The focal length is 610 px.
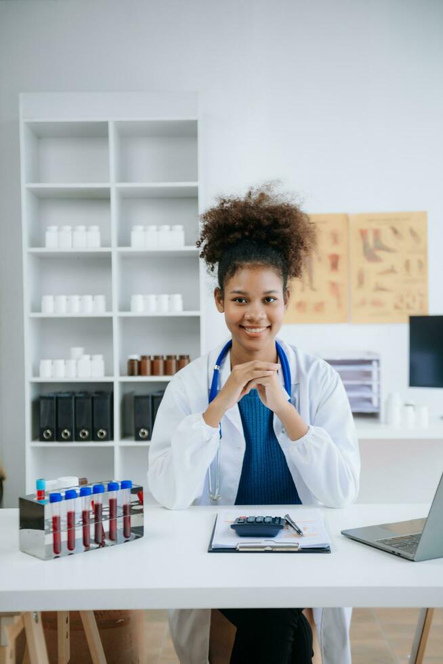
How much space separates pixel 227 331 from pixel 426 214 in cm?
128

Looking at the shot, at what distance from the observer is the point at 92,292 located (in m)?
3.45

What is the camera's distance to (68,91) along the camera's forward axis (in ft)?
11.1

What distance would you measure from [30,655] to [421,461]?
2.77 metres

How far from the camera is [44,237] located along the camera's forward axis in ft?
11.2

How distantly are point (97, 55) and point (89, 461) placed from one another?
228 cm

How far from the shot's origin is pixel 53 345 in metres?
3.45

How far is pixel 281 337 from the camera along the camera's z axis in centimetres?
343

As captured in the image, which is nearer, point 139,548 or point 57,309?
point 139,548

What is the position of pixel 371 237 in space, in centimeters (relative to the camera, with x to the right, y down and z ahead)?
(83, -52, 338)

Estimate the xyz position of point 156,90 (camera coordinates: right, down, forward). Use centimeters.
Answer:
(-36, -135, 339)

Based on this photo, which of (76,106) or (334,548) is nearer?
(334,548)

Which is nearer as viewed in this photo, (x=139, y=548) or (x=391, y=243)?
(x=139, y=548)

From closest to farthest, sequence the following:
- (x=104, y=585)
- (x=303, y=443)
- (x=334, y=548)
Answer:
(x=104, y=585)
(x=334, y=548)
(x=303, y=443)

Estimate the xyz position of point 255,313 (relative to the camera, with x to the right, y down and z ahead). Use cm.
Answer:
(9, -5, 162)

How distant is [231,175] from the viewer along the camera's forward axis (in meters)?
3.40

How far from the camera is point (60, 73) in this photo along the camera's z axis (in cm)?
341

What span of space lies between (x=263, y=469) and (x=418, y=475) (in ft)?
6.79

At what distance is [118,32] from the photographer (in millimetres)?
3406

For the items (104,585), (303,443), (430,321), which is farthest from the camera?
(430,321)

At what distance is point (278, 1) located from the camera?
340cm

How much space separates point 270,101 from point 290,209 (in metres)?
1.91

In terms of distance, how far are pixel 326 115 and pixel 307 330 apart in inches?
47.5
